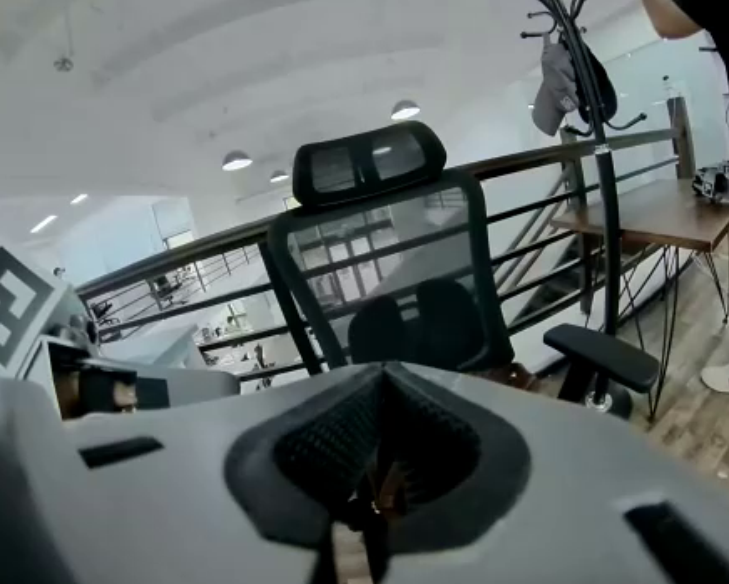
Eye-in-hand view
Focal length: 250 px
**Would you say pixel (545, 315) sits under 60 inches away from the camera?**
Yes

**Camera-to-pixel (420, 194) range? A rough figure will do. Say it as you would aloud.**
Twenty-two inches

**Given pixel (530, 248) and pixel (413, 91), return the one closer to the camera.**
Pixel (530, 248)

